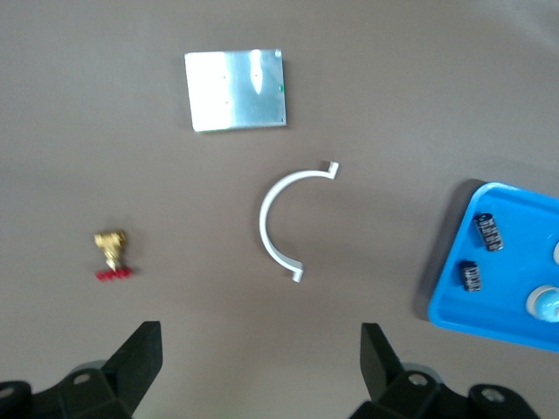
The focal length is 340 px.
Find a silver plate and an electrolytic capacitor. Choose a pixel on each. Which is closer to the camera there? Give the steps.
Silver plate: at (236, 86), depth: about 46.2 cm
Electrolytic capacitor: at (486, 224), depth: about 55.1 cm
Comparison: 46.2 < 55.1
Closer to the camera: silver plate
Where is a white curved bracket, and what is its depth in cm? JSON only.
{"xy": [293, 265], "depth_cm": 54.8}
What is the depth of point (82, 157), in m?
0.502
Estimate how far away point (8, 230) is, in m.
0.517
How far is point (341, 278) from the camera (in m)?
0.581
